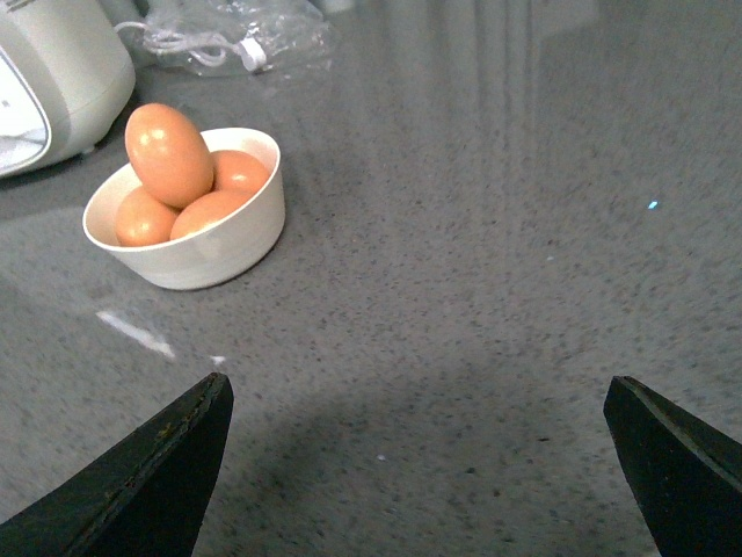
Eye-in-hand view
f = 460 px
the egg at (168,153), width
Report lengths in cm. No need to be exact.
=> 4 centimetres.
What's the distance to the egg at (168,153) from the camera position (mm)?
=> 247 millimetres.
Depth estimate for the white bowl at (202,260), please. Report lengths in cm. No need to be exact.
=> 25 centimetres.
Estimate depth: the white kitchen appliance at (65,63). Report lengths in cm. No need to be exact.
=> 38 centimetres.
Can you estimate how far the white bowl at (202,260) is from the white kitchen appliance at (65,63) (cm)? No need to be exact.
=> 27 centimetres.
